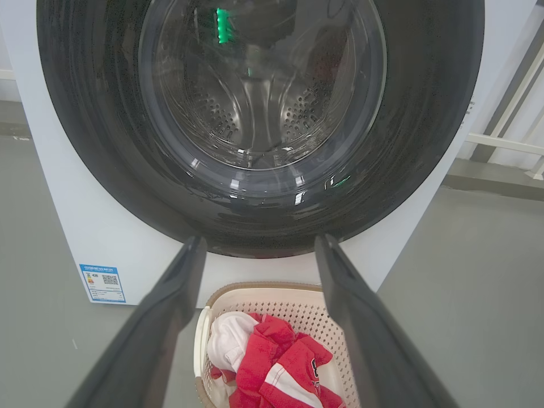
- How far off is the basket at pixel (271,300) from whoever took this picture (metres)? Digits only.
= 0.578
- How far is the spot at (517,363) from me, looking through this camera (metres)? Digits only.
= 0.710
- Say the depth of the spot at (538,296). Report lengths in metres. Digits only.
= 0.975
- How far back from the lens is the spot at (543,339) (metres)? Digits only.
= 0.803
